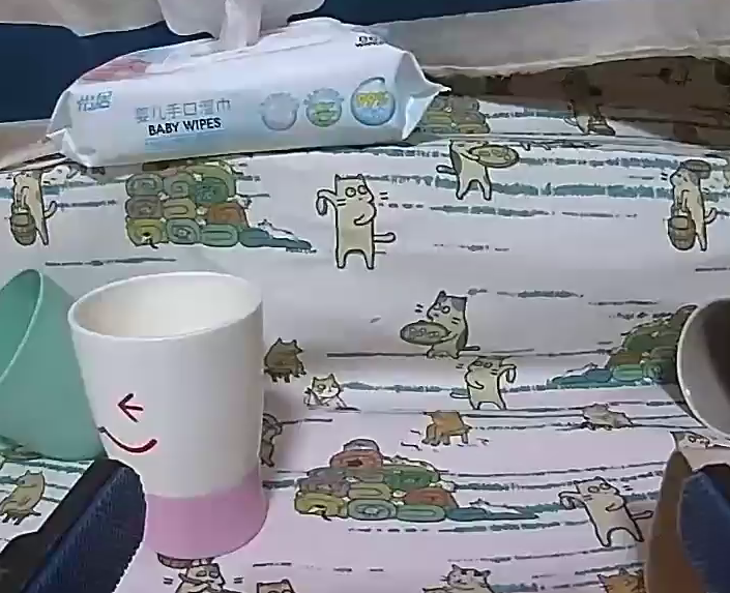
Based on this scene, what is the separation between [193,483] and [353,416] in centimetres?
13.3

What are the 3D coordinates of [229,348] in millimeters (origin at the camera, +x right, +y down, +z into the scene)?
(-48, 18, 222)

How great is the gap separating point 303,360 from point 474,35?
233mm

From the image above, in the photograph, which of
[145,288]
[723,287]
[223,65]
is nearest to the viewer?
[145,288]

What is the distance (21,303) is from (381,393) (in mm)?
219

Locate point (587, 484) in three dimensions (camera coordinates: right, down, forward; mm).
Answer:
(107, 93, 288)

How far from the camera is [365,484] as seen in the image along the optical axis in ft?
0.976

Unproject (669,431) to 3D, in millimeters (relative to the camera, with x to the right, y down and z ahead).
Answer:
(169, 76, 322)

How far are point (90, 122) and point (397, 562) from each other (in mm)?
267

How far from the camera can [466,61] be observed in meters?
0.402

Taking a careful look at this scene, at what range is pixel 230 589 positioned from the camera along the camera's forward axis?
0.755 ft

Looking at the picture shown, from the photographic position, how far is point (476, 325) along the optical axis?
1.162 ft

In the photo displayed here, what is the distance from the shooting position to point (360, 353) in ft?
1.196

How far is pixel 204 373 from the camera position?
21.8 cm

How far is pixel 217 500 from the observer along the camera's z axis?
0.789ft

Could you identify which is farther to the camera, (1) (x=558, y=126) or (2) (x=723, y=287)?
(1) (x=558, y=126)

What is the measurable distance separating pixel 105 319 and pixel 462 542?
0.176 meters

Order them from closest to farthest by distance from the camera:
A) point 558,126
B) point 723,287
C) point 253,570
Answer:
point 253,570
point 723,287
point 558,126

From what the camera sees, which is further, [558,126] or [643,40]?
[558,126]

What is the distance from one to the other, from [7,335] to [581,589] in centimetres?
32.3

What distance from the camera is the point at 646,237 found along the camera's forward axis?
338mm

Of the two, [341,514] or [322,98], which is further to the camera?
[322,98]

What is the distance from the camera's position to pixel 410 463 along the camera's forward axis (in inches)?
12.41
